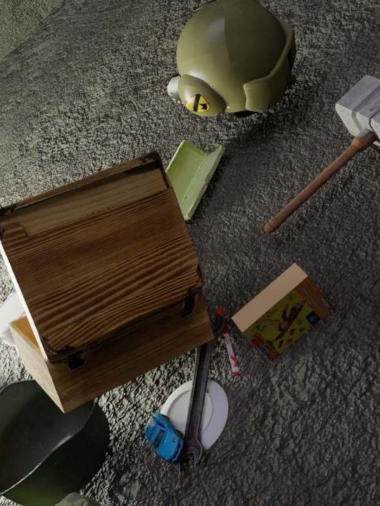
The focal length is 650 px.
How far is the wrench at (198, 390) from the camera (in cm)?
103.1
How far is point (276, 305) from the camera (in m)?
0.957
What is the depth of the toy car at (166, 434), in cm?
100.1
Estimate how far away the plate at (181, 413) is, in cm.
102.5
